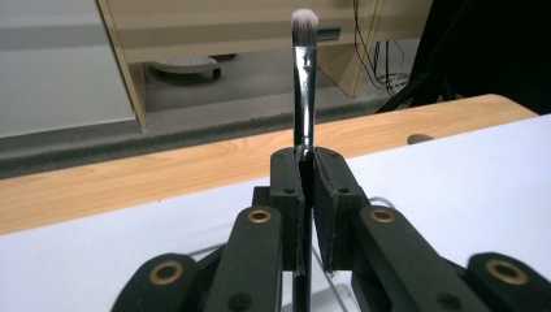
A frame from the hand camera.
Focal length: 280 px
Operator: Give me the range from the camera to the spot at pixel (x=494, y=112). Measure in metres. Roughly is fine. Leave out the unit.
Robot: 0.47
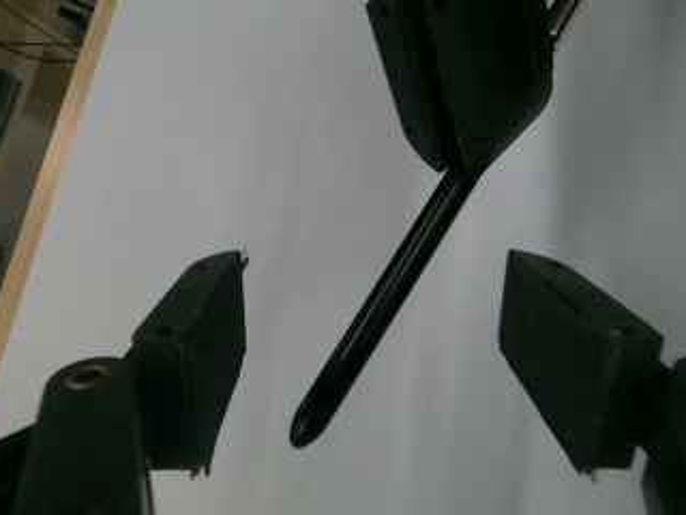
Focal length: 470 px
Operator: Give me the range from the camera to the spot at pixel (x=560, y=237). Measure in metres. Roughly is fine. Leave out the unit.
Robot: 0.17
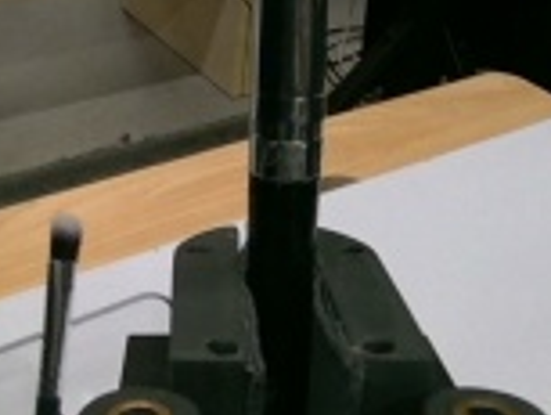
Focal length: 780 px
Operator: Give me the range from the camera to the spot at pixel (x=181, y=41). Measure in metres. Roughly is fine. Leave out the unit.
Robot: 1.98
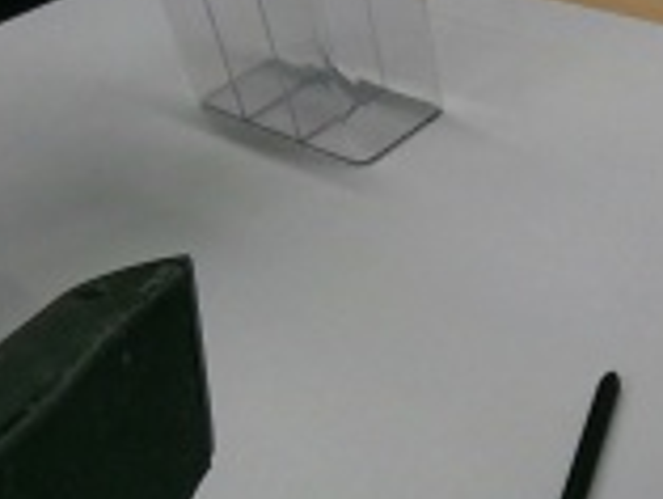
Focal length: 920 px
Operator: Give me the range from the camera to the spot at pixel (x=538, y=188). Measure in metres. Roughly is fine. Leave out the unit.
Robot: 0.38
